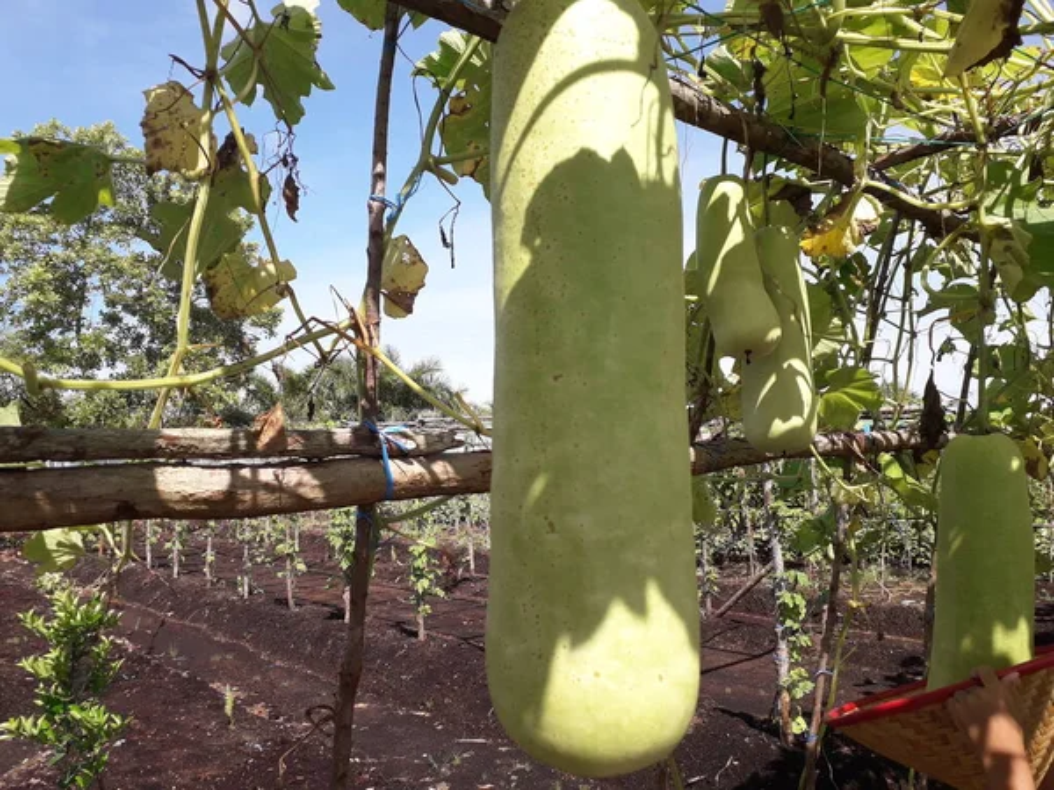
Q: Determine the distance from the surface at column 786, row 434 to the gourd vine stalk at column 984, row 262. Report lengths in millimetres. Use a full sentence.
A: The distance of the surface at column 786, row 434 from the gourd vine stalk at column 984, row 262 is about 452 millimetres.
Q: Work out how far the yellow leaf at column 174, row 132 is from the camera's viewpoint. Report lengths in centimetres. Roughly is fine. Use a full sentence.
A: Seen from the camera, the yellow leaf at column 174, row 132 lies at a depth of 144 centimetres.
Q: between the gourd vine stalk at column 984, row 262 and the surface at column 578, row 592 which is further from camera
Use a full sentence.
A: Measured from the camera, the farther of the gourd vine stalk at column 984, row 262 and the surface at column 578, row 592 is the gourd vine stalk at column 984, row 262.
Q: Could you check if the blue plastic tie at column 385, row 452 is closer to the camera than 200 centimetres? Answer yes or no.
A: yes
